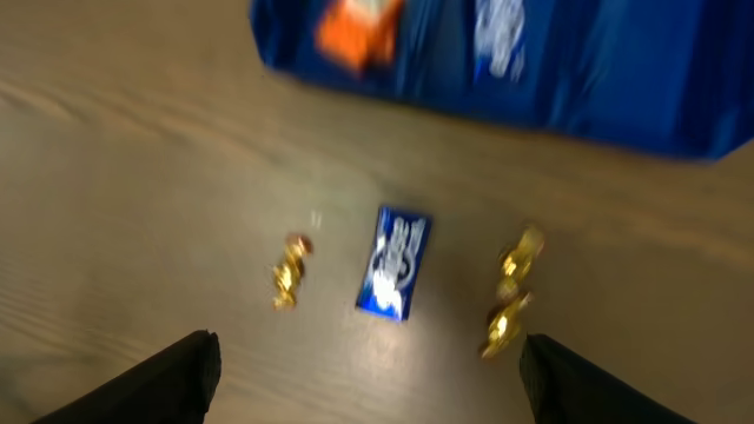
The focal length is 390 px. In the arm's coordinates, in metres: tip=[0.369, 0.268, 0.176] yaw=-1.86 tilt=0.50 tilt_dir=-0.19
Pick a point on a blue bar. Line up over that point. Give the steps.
Blue bar: at (395, 264)
Where the gripper would land: (390, 261)
Error right in the picture ≈ 0.002 m
Error up in the picture ≈ -0.001 m
Picture right, in the arm's axes = (cos(yaw), sin(yaw)) = (cos(-1.86), sin(-1.86)) = (-0.285, -0.958)
Picture up, in the arm's axes = (-sin(yaw), cos(yaw)) = (0.958, -0.285)
Move = error right × picture right + error up × picture up = 0.002 × (-0.285, -0.958) + (-0.001) × (0.958, -0.285) = (-0.002, -0.002) m
Goal = tip + move = (0.369, 0.268) + (-0.002, -0.002) = (0.367, 0.266) m
Distance to move = √((-0.002)² + (-0.002)²) = 0.003 m
Already lined up (within 0.02 m)? 0.003 < 0.02, so yes
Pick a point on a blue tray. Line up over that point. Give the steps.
Blue tray: at (613, 106)
Where the gripper would land: (390, 261)
Error right in the picture ≈ 0.156 m
Error up in the picture ≈ 0.113 m
Picture right, in the arm's axes = (cos(yaw), sin(yaw)) = (cos(-1.86), sin(-1.86)) = (-0.285, -0.958)
Picture up, in the arm's axes = (-sin(yaw), cos(yaw)) = (0.958, -0.285)
Move = error right × picture right + error up × picture up = 0.156 × (-0.285, -0.958) + 0.113 × (0.958, -0.285) = (0.064, -0.182) m
Goal = tip + move = (0.369, 0.268) + (0.064, -0.182) = (0.433, 0.086) m
Distance to move = √(0.064² + (-0.182)²) = 0.193 m
Already lined up (within 0.02 m)? 0.193 ≥ 0.02, so no
